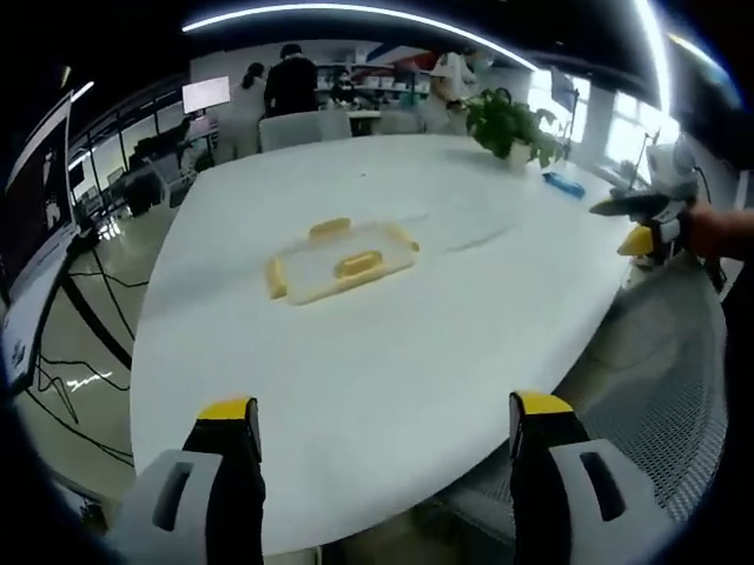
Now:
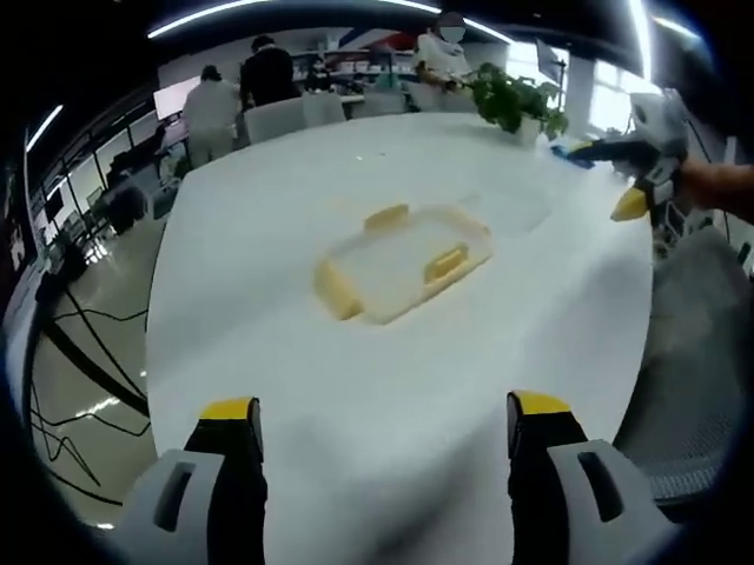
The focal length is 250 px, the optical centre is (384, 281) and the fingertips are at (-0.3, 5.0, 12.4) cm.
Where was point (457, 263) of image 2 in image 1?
[370, 265]
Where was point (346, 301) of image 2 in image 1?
[276, 286]
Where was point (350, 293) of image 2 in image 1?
[281, 281]
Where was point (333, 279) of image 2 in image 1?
[275, 270]
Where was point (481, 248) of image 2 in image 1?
[401, 258]
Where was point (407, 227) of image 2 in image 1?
[345, 237]
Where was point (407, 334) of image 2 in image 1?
[311, 314]
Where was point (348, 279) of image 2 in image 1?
[283, 271]
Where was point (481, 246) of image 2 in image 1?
[402, 256]
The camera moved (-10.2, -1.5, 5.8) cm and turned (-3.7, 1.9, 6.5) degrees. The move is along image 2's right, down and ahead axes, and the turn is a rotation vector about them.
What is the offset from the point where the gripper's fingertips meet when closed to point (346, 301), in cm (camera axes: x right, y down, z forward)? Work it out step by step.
Same point in image 1: (276, 286)
Lens distortion: too large to triangulate
Depth ≈ 21.5 cm
Right of the camera = (x − centre x) × depth / focal length = (346 − 384) × 21.5 / 250 = -3.3 cm
Down from the camera = (y − centre y) × depth / focal length = (301 − 281) × 21.5 / 250 = 1.7 cm
Offset = (right, down, depth) − fingertips = (-3.3, 1.7, 21.5) − (-0.3, 5.0, 12.4) = (-3.0, -3.3, 9.1) cm
If I closed now, would that point be between the fingertips? no
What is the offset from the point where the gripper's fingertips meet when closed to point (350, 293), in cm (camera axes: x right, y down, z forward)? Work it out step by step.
Same point in image 1: (281, 281)
Lens distortion: too large to triangulate
Depth ≈ 21.9 cm
Right of the camera = (x − centre x) × depth / focal length = (350 − 384) × 21.9 / 250 = -3.0 cm
Down from the camera = (y − centre y) × depth / focal length = (293 − 281) × 21.9 / 250 = 1.1 cm
Offset = (right, down, depth) − fingertips = (-3.0, 1.1, 21.9) − (-0.3, 5.0, 12.4) = (-2.7, -3.9, 9.5) cm
If I closed now, would that point be between the fingertips? no
